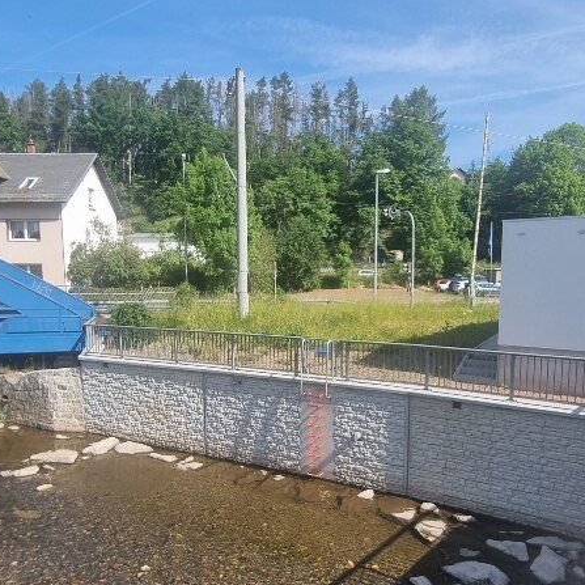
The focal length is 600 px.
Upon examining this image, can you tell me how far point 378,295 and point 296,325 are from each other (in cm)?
2108

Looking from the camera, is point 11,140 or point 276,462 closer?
point 276,462

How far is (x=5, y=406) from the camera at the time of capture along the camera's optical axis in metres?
18.2

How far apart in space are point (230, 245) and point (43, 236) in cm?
968

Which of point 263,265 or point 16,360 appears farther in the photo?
point 263,265

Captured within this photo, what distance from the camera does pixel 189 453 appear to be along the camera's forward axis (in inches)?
608

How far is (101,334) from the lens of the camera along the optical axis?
17.5 m

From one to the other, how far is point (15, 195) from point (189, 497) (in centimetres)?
2449

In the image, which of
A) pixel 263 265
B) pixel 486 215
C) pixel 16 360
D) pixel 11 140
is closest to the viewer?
pixel 16 360

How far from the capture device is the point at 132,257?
1299 inches

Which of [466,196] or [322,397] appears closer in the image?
[322,397]

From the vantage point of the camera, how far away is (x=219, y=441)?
14888 millimetres

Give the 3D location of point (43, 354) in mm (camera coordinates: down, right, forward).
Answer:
(1880, -7411, 18236)

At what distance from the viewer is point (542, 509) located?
10.5 meters

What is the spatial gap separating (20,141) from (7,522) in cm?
7694

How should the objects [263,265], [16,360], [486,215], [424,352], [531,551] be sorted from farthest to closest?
[486,215] → [263,265] → [16,360] → [424,352] → [531,551]

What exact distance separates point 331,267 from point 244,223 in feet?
89.9

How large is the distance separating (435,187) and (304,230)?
44.1ft

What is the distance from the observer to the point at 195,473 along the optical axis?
1408 centimetres

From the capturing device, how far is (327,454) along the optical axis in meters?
13.2

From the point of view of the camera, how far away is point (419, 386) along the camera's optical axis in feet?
40.1

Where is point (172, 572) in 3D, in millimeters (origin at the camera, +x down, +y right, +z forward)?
(4533, -1945, 9408)

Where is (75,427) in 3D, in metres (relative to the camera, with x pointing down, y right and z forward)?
(3.96, -6.31, 17.52)
